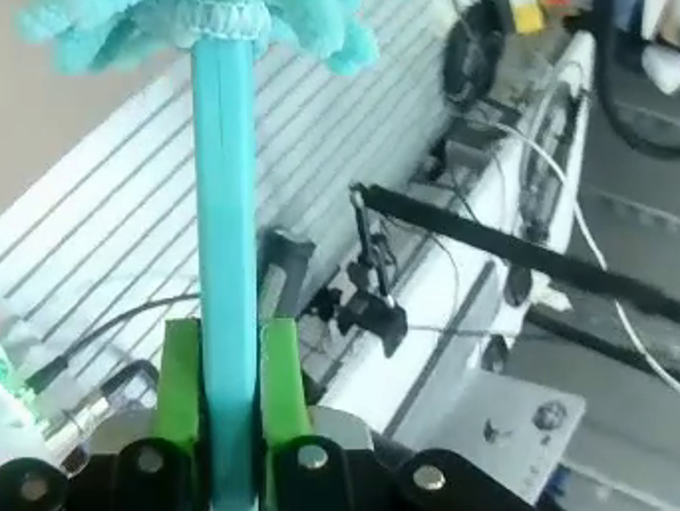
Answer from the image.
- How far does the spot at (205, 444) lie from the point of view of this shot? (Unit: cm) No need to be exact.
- around 12 cm
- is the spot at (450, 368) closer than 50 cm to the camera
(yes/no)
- no
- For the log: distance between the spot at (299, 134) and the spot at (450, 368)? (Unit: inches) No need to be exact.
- around 20 in
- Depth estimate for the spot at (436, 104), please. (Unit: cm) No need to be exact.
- around 94 cm
